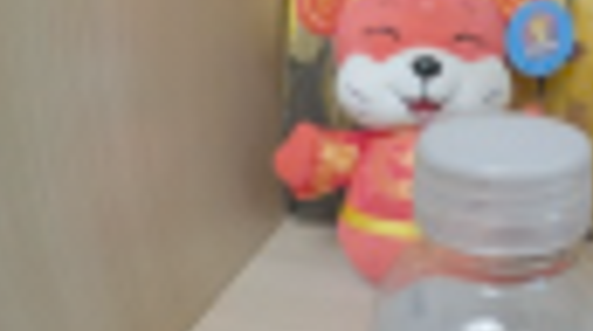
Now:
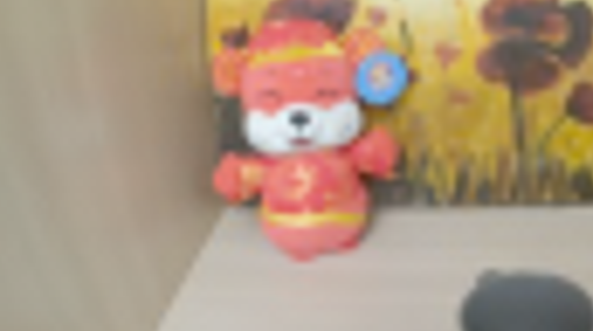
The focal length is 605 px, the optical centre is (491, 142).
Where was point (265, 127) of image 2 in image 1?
[370, 77]
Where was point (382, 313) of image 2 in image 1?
out of view
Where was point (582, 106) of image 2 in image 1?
out of view
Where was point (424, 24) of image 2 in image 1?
out of view
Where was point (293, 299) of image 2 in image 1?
out of view
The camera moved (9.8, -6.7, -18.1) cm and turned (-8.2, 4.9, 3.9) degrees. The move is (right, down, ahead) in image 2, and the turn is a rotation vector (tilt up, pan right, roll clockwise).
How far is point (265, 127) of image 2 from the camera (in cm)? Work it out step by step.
In image 1: (370, 77)
Lens distortion: too large to triangulate
Depth by eye ~ 51.6 cm
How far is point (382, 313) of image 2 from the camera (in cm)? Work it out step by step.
In image 1: out of view, so can't triangulate
Depth by eye ~ 51.2 cm
